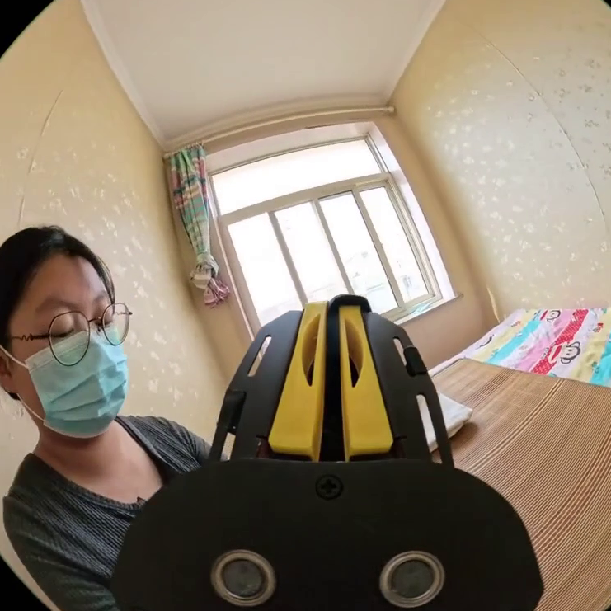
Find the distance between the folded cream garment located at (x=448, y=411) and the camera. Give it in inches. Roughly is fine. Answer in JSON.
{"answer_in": 35}

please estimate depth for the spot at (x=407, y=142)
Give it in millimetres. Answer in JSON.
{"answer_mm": 2069}

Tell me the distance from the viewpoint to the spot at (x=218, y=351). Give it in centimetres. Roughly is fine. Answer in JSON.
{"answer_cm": 194}

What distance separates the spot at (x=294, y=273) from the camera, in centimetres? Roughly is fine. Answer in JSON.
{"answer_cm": 217}

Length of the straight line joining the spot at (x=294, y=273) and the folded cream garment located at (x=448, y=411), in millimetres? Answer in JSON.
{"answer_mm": 1699}

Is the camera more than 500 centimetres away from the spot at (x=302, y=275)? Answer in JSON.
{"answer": false}

